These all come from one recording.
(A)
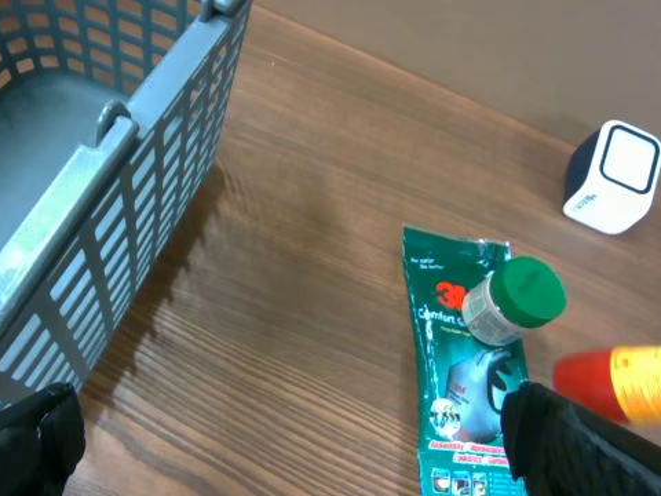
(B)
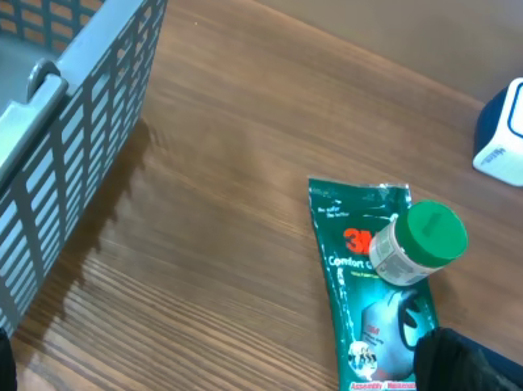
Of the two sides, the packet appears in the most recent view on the right.
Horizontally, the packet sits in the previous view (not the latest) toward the right.
